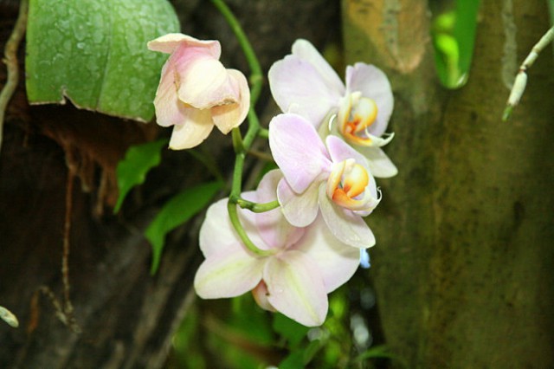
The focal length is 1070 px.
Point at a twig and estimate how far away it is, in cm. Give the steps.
Location: (524, 74)
Edges: (502, 119), (553, 26)
Size in pixels = √((553 − 502)² + (119 − 26)²) = 106 px
Physical size ≈ 5.2 cm
Distance from the camera = focal length × physical size ÷ size in pixels = 1070 × 5.2 ÷ 106 = 52.5 cm
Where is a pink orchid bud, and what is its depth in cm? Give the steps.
Location: (197, 90)
Edges: (178, 34), (210, 131)
Size in pixels = √((210 − 178)² + (131 − 34)²) = 102 px
Physical size ≈ 5.3 cm
Distance from the camera = focal length × physical size ÷ size in pixels = 1070 × 5.3 ÷ 102 = 55.6 cm
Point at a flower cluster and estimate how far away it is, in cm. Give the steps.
Location: (302, 179)
Edges: (216, 42), (320, 322)
Size in pixels = √((320 − 216)² + (322 − 42)²) = 299 px
Physical size ≈ 16.2 cm
Distance from the camera = focal length × physical size ÷ size in pixels = 1070 × 16.2 ÷ 299 = 58.0 cm
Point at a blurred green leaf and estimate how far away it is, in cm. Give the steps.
Location: (177, 215)
Edges: (151, 272), (216, 181)
Size in pixels = √((216 − 151)² + (272 − 181)²) = 112 px
Physical size ≈ 7.6 cm
Distance from the camera = focal length × physical size ÷ size in pixels = 1070 × 7.6 ÷ 112 = 72.6 cm
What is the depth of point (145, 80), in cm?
61.5
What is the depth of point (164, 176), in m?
0.78
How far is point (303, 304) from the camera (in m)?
0.57
